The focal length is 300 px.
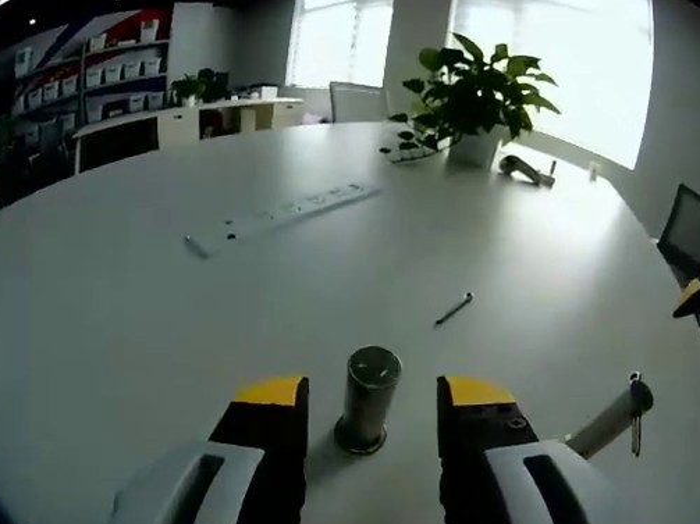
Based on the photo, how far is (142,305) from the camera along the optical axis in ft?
0.64

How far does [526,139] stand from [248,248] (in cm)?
238.4

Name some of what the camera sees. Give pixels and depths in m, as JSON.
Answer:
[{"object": "bare pin", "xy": [368, 396], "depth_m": 0.100}]

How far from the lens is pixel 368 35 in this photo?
2.52m

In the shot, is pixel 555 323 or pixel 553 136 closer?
pixel 555 323

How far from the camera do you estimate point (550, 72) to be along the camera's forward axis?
152.7 cm

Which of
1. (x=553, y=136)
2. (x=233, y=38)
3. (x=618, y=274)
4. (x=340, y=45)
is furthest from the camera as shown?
(x=233, y=38)

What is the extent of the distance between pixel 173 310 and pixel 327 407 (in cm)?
13.9

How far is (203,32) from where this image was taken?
335.3 cm

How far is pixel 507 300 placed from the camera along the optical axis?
0.24m

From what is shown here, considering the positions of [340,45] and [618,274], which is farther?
[340,45]

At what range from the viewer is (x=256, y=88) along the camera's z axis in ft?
10.01

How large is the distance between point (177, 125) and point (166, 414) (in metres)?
2.71

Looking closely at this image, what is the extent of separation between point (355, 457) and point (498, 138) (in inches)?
30.32

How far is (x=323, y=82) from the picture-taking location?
316.9cm

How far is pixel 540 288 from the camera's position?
26.3 cm

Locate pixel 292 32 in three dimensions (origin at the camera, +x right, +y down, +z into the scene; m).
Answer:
(-0.855, -3.169, 3.119)

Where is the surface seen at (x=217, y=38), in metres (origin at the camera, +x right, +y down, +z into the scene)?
(-2.372, -3.804, 3.593)
